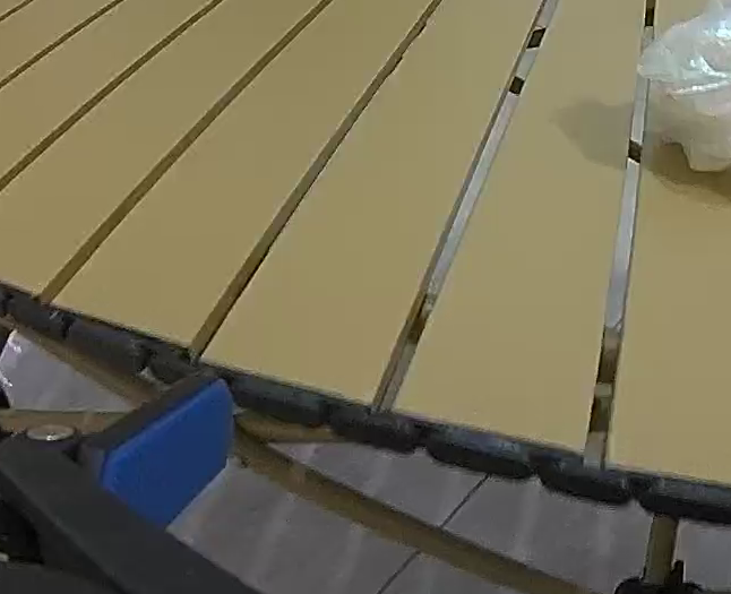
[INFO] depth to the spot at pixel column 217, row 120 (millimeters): 352
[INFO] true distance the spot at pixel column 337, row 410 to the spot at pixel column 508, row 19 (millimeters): 282
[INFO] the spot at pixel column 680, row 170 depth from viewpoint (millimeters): 322
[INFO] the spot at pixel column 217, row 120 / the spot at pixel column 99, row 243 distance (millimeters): 89
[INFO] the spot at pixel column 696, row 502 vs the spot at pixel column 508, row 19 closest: spot at pixel column 696, row 502
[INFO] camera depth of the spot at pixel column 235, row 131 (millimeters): 345
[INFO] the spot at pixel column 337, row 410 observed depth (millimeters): 237
